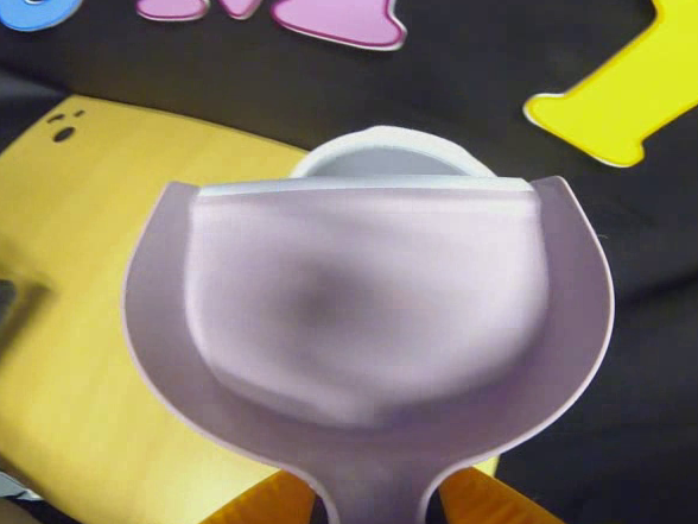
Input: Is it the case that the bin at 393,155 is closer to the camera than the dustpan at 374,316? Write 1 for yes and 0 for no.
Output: 0
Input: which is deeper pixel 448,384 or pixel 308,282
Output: pixel 308,282
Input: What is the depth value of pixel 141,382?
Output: 0.394 meters
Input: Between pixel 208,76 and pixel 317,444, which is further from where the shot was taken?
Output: pixel 208,76
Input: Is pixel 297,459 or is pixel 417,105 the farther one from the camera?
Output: pixel 417,105
